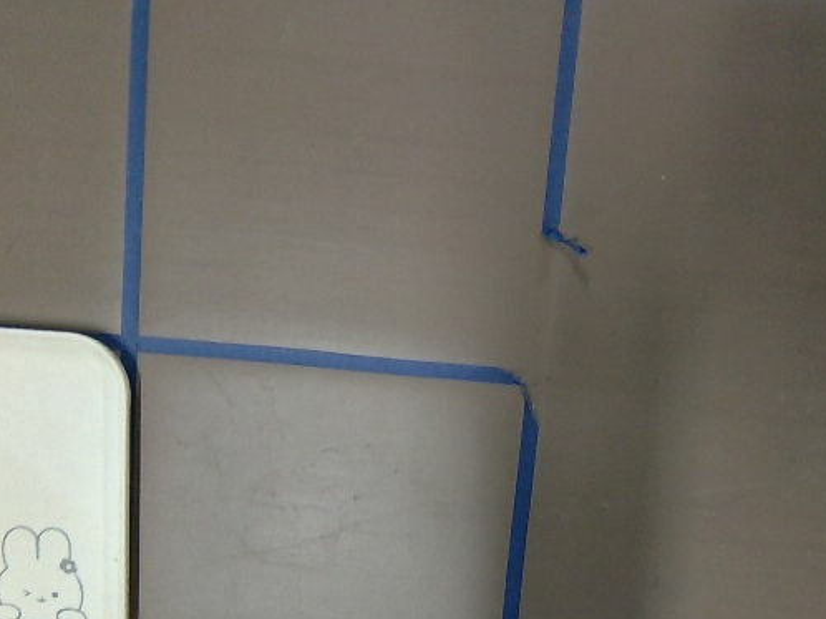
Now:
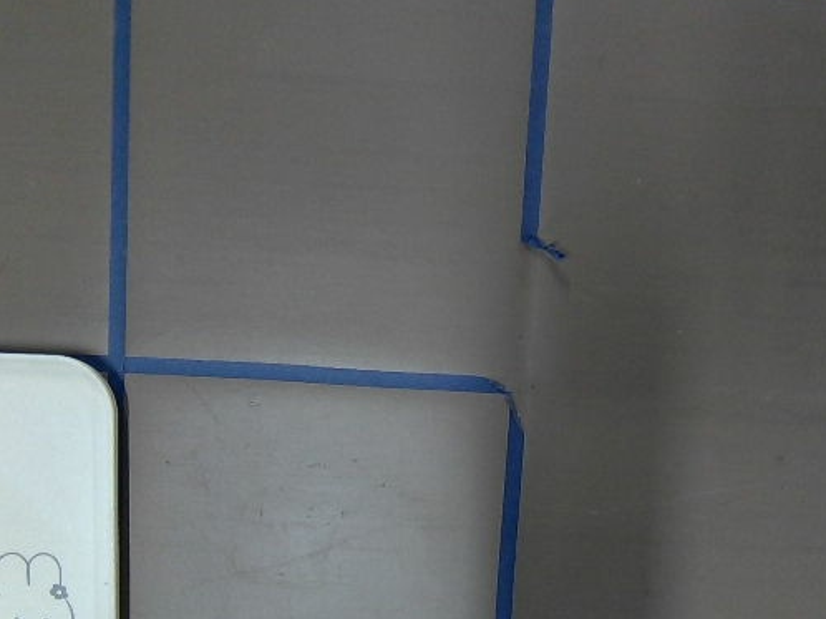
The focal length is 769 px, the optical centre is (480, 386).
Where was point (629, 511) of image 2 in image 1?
[638, 505]
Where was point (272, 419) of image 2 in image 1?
[287, 402]
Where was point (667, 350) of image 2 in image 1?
[684, 347]
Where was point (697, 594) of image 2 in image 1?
[701, 587]
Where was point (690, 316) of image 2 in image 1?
[708, 313]
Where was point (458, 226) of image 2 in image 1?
[480, 215]
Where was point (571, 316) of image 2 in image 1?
[589, 309]
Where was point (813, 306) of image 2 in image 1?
out of view
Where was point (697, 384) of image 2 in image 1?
[712, 381]
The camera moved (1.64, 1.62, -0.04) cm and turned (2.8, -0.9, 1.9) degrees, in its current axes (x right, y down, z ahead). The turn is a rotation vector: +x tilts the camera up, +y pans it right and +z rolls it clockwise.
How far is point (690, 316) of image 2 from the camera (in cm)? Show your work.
In image 1: (708, 313)
Lens distortion: small
Without the rotation = (708, 313) rotated by (-2.8, 0.9, -1.9) degrees = (718, 343)
Disparity in x = 718 - 690 = 28 px
Pixels from centre = 718 - 480 = 238 px
Depth = (focal length * move right - pixels from centre * move ahead) / disparity = (769 * 1.64 - 238 * (-0.04)) / 28 = (1261.16 - (-9.52)) / 28 = 1270.68 / 28 = 45.4 cm
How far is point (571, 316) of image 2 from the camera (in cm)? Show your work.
In image 1: (589, 309)
Lens distortion: small
Without the rotation = (589, 309) rotated by (-2.8, 0.9, -1.9) degrees = (599, 343)
Disparity in x = 599 - 571 = 28 px
Pixels from centre = 599 - 480 = 119 px
Depth = (focal length * move right - pixels from centre * move ahead) / disparity = (769 * 1.64 - 119 * (-0.04)) / 28 = (1261.16 - (-4.76)) / 28 = 1265.92 / 28 = 45.2 cm
